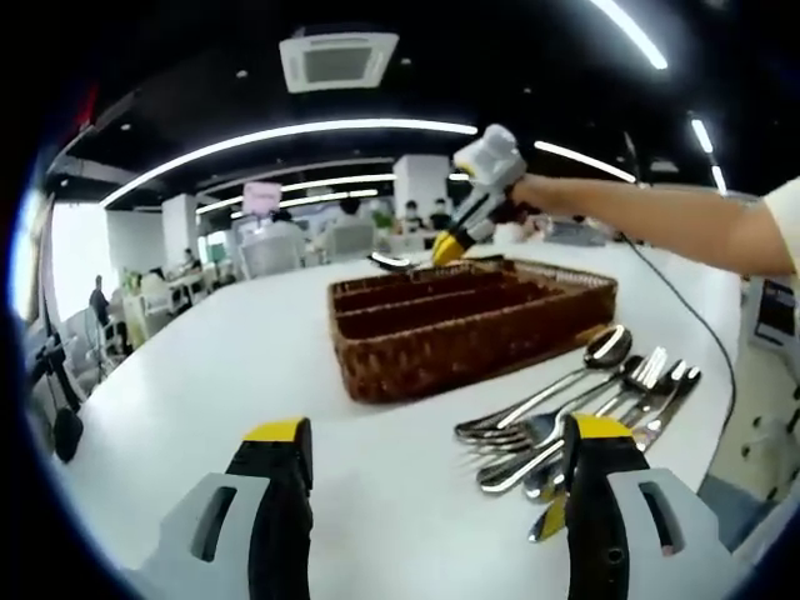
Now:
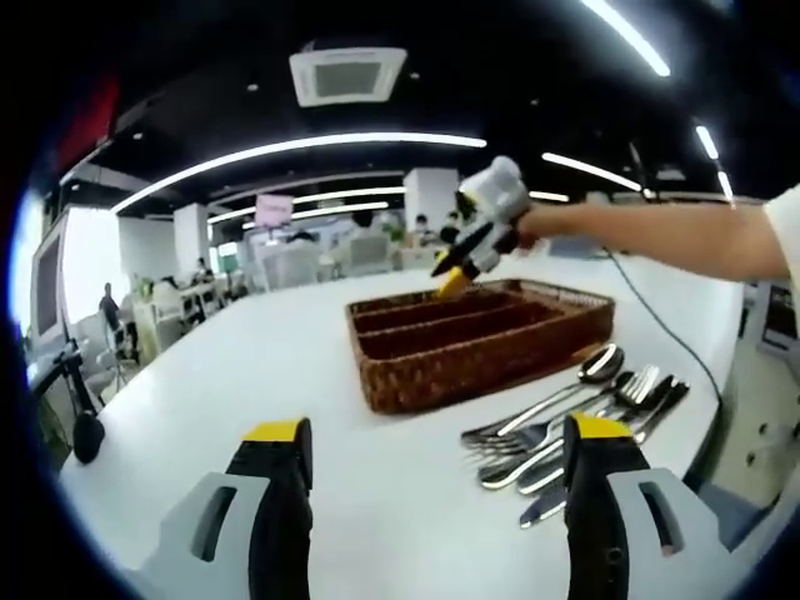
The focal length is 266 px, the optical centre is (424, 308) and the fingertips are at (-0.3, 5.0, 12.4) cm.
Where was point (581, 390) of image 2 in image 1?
[588, 376]
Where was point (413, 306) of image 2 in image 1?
[398, 284]
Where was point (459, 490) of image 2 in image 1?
[454, 492]
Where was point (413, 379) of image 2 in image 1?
[397, 363]
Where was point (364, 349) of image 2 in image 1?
[342, 329]
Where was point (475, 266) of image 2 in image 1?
[469, 235]
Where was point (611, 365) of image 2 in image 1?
[619, 348]
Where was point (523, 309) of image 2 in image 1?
[518, 288]
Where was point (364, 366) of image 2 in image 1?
[340, 347]
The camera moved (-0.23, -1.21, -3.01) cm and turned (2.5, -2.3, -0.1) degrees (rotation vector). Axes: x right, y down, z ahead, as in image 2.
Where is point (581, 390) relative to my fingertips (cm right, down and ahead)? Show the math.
Same point in image 1: (588, 376)
Lens distortion: large, but it has little effect on this depth
Without the rotation = (588, 376) rotated by (-2.5, 2.3, 0.1) degrees = (605, 391)
Shift in x = 605 − 581 = 24 px
Pixels from centre = 605 − 424 = 181 px
Depth = (focal length × move right − pixels from centre × move ahead) ÷ shift = (266 × (-0.23) − 181 × (-3.01)) ÷ 24 = (-61.18 − (-544.81)) ÷ 24 = 483.63 ÷ 24 = 20.2 cm
Right of the camera ≈ 14.2 cm
Down from the camera ≈ 7.5 cm
From the fingertips = (right, down, depth) − fingertips = (14.2, 7.5, 20.2) − (-0.3, 5.0, 12.4) = (14.5, 2.5, 7.8) cm
Between the fingers? no
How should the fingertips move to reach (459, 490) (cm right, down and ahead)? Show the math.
Same point in image 1: (454, 492)
Lens distortion: too large to triangulate
Depth by eye ≈ 13.3 cm
Right of the camera ≈ 2.1 cm
Down from the camera ≈ 11.1 cm
From the fingertips = (right, down, depth) − fingertips = (2.1, 11.1, 13.3) − (-0.3, 5.0, 12.4) = (2.4, 6.1, 0.9) cm
Between the fingers? no
